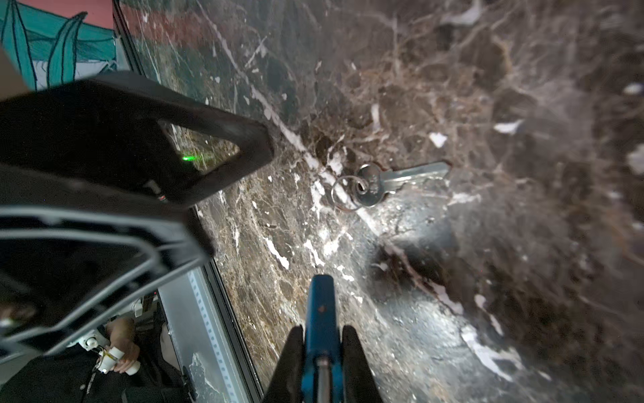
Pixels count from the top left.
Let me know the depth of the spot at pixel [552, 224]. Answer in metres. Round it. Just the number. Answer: 0.07
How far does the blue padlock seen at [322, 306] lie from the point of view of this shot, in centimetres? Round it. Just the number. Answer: 9
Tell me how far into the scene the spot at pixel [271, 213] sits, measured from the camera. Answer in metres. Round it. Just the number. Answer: 0.17
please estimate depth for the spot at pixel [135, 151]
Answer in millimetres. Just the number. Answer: 108
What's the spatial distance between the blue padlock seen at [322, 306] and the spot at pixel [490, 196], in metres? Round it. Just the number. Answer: 0.07
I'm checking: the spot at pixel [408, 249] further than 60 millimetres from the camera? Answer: Yes
